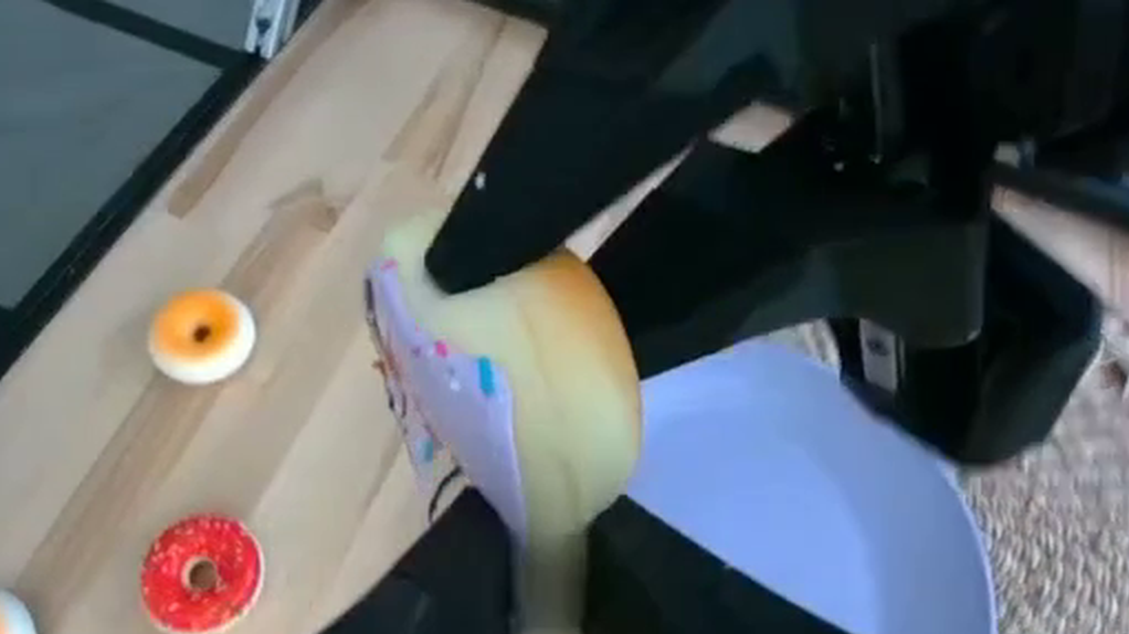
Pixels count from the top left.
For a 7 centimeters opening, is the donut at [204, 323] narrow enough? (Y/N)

Y

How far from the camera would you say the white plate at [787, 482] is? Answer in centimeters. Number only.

33.4

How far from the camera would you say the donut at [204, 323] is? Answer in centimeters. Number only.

33.9

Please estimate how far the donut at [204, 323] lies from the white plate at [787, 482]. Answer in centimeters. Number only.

28.4

